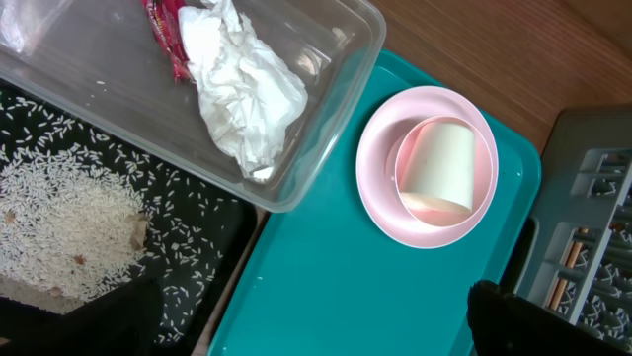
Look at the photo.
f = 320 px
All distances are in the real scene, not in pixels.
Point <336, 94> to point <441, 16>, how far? 200 millimetres
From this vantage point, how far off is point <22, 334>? 291 millimetres
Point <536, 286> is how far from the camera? 376 millimetres
